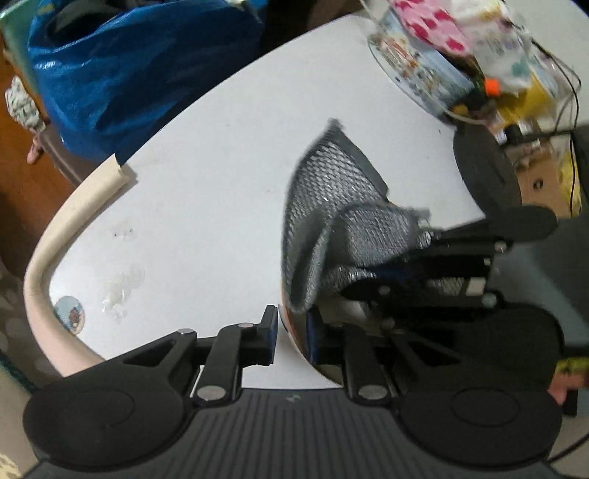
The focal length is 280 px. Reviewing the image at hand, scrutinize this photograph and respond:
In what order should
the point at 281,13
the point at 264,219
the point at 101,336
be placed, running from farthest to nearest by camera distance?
the point at 281,13
the point at 264,219
the point at 101,336

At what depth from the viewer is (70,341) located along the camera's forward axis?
0.433 ft

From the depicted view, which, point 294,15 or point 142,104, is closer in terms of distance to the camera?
point 142,104

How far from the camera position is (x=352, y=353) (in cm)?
8.1

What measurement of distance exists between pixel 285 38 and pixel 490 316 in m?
0.540

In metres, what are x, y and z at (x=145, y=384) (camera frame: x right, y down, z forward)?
(-0.037, 0.035, 0.056)

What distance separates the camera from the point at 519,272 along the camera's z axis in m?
0.093

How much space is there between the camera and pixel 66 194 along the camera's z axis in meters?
0.747

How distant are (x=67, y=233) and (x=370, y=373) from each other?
0.199m

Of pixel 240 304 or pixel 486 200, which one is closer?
pixel 240 304

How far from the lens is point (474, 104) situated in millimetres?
285

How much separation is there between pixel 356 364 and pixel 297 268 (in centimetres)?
7.6

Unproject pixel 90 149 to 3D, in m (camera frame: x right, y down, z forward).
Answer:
(-0.300, -0.144, 0.313)

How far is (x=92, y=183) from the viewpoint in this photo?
15.7cm

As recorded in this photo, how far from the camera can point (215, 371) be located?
6.8 centimetres

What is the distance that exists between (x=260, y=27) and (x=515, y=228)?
0.405 m

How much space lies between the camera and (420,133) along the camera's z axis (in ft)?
0.984

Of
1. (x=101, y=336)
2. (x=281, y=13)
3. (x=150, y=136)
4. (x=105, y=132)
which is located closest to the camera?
(x=101, y=336)

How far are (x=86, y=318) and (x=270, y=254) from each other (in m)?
0.141

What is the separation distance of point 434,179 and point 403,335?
0.258m

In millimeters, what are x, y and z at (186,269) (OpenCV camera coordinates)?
(-71, 16, 176)

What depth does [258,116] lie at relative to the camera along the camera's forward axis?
0.226 meters

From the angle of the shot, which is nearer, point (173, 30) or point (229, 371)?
point (229, 371)
